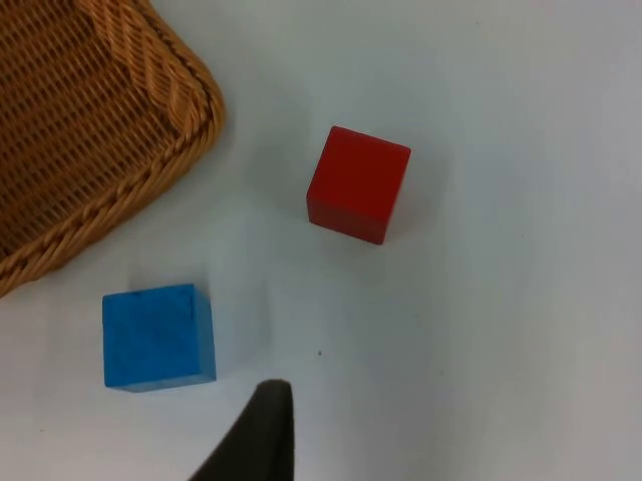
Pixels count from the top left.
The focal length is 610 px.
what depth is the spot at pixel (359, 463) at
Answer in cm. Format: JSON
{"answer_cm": 35.5}

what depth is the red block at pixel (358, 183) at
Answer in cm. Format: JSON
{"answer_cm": 35.2}

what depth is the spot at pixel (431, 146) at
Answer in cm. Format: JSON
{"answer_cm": 41.2}

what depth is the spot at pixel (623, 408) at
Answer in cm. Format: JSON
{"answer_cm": 36.2}

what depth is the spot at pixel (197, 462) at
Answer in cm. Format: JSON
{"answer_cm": 35.6}

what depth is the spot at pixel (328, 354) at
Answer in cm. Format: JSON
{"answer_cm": 37.3}

